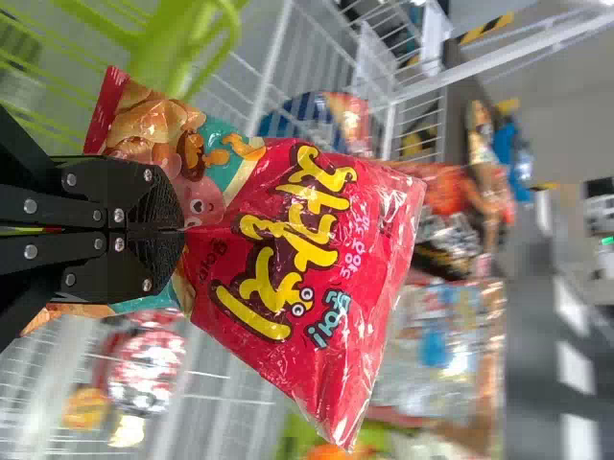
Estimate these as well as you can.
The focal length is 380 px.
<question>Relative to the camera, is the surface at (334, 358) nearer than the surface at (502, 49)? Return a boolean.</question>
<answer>true</answer>
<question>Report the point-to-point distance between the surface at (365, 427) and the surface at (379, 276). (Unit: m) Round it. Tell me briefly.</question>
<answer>The distance separating the surface at (365, 427) and the surface at (379, 276) is roughly 0.26m.</answer>
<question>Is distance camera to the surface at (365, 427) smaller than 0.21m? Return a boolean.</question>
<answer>false</answer>
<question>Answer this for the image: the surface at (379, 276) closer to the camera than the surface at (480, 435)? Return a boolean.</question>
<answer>true</answer>
